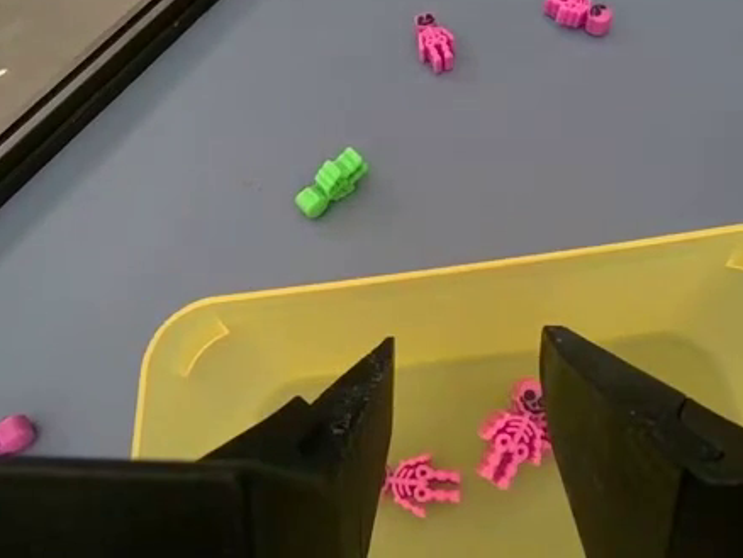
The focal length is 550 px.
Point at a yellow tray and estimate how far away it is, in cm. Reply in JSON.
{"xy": [721, 306], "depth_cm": 17.4}
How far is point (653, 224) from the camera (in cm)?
22.2
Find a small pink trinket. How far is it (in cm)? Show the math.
Location: (411, 479)
Edges: (408, 509), (433, 468)
Apparent span = sqrt((433 - 408)^2 + (509 - 468)^2) = 48 px
True span ≈ 1.5 cm
Distance from the camera = focal length * true span / apparent span = 550 * 1.5 / 48 = 17.2 cm
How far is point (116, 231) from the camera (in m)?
0.255
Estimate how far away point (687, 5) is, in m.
0.274
